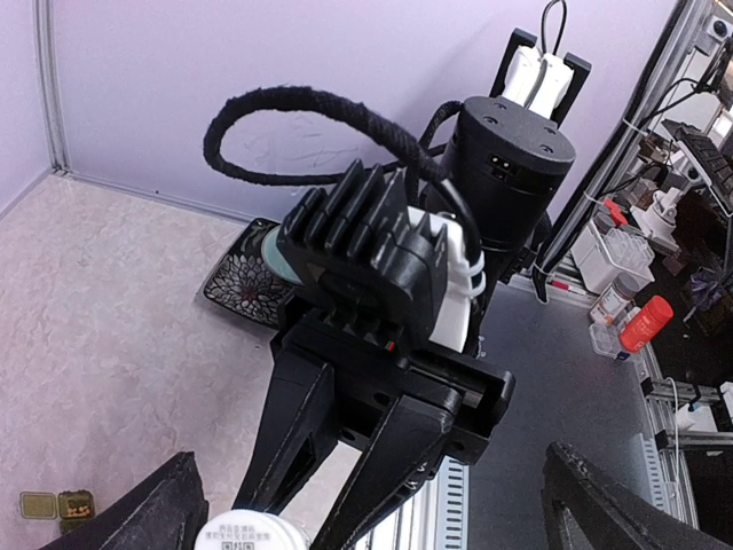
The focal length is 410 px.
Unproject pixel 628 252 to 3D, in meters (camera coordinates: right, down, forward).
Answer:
(0.527, -0.046, 0.702)

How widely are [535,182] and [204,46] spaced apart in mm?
591

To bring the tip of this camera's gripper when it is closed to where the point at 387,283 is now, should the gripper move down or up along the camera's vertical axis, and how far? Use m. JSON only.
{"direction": "up", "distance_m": 0.049}

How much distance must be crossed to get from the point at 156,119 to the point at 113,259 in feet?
0.889

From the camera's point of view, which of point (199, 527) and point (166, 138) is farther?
point (166, 138)

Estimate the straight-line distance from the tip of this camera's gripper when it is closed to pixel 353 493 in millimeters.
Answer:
29

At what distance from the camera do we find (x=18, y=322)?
1.350 feet

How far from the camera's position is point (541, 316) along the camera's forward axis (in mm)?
678

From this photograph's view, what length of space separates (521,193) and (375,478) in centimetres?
12.3

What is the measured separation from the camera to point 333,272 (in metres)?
0.087

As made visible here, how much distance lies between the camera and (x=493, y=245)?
0.179m

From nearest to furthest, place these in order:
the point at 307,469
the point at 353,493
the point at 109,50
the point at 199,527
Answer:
the point at 199,527
the point at 353,493
the point at 307,469
the point at 109,50

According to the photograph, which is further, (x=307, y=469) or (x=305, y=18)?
(x=305, y=18)

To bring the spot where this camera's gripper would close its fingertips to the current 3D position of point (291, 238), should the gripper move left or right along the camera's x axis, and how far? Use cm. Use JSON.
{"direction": "left", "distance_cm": 1.7}

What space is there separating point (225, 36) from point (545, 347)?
0.716 meters

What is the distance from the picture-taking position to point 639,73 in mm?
463

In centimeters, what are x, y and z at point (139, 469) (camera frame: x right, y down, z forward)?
(-24.6, 20.8, 35.4)

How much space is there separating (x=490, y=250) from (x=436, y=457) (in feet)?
0.310

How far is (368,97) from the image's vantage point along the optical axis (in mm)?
572

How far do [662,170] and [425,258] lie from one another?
72.3 cm

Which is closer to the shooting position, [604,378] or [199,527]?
[199,527]

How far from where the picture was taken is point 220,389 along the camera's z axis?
0.451m

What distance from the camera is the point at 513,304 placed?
682 millimetres

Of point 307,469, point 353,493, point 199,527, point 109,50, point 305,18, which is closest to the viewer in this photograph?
point 199,527

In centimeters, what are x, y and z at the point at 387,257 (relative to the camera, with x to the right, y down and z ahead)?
(0.4, -0.4, 7.8)

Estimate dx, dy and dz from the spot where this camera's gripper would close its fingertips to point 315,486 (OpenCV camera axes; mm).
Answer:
(-58, 179, 304)

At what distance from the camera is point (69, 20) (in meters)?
0.482
